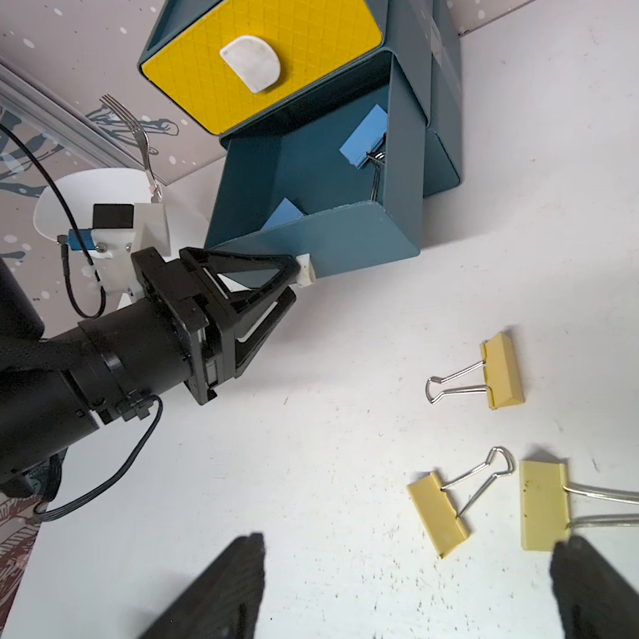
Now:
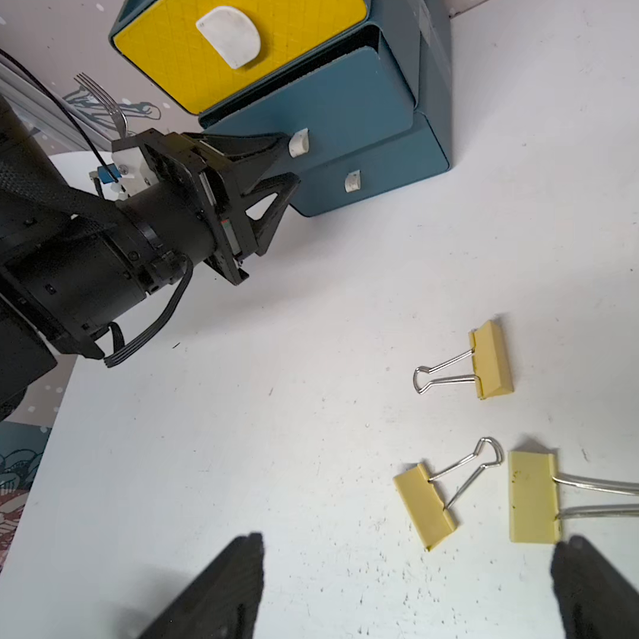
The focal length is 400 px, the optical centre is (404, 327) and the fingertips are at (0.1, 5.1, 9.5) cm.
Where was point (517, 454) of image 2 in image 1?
[528, 464]
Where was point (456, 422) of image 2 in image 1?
[468, 432]
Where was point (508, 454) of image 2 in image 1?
[519, 464]
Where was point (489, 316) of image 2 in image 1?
[500, 328]
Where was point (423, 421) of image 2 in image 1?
[436, 430]
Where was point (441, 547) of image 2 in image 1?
[454, 554]
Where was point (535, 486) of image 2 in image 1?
[546, 495]
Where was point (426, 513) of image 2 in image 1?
[439, 521]
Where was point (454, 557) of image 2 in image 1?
[467, 564]
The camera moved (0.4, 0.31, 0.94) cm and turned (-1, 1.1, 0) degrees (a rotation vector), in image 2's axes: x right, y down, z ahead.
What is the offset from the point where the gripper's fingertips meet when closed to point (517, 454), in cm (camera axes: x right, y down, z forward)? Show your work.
In image 1: (528, 464)
Lens distortion: small
Without the rotation = (528, 464) rotated by (1, -1.1, 0) degrees = (519, 455)
Disparity in x = 519 − 517 = 2 px, too small to triangulate
Depth by eye ≈ 26.3 cm
Right of the camera ≈ 7.5 cm
Down from the camera ≈ 7.8 cm
From the fingertips = (right, down, depth) − fingertips = (7.5, 7.8, 26.3) − (0.1, 5.1, 9.5) = (7.4, 2.7, 16.8) cm
Between the fingers? no
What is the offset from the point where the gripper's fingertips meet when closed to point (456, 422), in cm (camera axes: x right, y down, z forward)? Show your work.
In image 1: (468, 432)
Lens distortion: small
Without the rotation = (468, 432) rotated by (1, -1.1, 0) degrees = (460, 424)
Disparity in x = 460 − 456 = 4 px, too small to triangulate
Depth by eye ≈ 31.0 cm
Right of the camera ≈ 4.1 cm
Down from the camera ≈ 6.9 cm
From the fingertips = (right, down, depth) − fingertips = (4.1, 6.9, 31.0) − (0.1, 5.1, 9.5) = (4.0, 1.8, 21.5) cm
Between the fingers? no
